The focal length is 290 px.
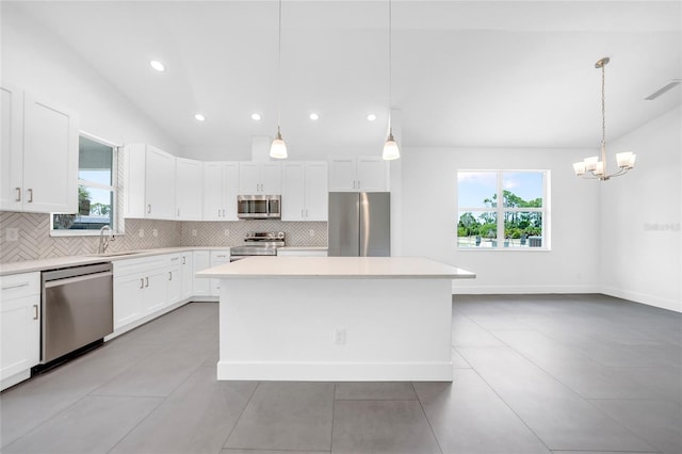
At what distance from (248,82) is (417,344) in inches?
160

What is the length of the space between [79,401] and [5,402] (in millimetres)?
525

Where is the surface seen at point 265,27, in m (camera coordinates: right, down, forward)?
(-0.89, -2.35, 3.42)

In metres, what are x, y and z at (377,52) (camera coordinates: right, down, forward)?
(0.47, -2.21, 3.68)

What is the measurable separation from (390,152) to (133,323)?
3.78m

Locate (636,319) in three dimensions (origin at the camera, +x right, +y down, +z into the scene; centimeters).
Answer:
(431, 134, 423)

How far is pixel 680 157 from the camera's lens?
462 cm

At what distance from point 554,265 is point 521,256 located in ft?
2.25

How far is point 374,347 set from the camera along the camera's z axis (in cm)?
250

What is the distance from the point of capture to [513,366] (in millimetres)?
2787

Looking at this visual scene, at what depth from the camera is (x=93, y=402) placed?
7.06ft

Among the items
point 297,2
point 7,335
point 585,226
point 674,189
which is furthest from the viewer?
point 585,226

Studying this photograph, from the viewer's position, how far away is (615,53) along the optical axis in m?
3.72

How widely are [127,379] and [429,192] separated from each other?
5.35 metres

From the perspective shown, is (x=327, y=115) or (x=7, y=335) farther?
(x=327, y=115)

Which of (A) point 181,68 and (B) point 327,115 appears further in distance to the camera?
(B) point 327,115

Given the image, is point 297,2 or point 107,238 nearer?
point 297,2

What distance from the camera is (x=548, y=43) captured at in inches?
139

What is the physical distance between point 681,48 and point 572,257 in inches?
144

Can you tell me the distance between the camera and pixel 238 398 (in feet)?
7.25

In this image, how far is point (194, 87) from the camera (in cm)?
429

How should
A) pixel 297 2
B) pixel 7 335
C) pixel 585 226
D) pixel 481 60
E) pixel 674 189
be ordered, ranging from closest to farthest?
1. pixel 7 335
2. pixel 297 2
3. pixel 481 60
4. pixel 674 189
5. pixel 585 226

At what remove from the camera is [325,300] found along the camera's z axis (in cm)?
251
